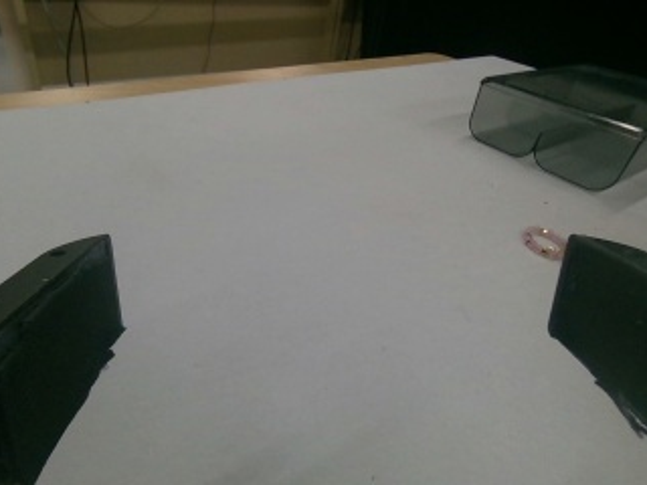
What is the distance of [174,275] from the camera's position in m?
0.192

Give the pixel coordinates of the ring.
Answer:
[542,241]

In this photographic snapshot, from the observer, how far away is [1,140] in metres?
0.270

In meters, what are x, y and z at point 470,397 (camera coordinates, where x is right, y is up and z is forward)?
(0.053, -0.057, 0.166)

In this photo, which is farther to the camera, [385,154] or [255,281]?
[385,154]

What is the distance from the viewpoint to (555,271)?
24.1cm

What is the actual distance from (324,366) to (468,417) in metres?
0.053

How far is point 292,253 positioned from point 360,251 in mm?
36

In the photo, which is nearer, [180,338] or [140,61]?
[180,338]

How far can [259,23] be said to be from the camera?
1618 mm

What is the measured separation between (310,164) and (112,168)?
0.424ft

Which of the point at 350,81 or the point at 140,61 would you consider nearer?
the point at 350,81

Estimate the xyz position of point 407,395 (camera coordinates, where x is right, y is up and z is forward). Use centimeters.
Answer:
(3.0, -5.5, 16.1)

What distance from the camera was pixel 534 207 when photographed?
0.300m

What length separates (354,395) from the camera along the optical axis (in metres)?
0.157

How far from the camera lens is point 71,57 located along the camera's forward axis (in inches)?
51.34

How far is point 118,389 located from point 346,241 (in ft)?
0.437

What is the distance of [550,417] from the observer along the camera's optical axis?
16.4cm
